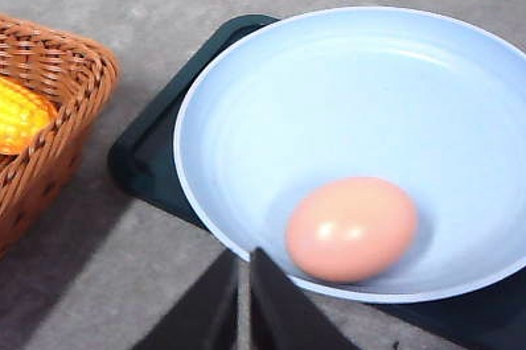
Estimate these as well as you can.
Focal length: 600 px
| the pinkish-tan egg measured width | 2 inches |
| the brown wicker basket/the blue plate closer to camera | The brown wicker basket |
| viewer distance to the pinkish-tan egg | 10 inches |
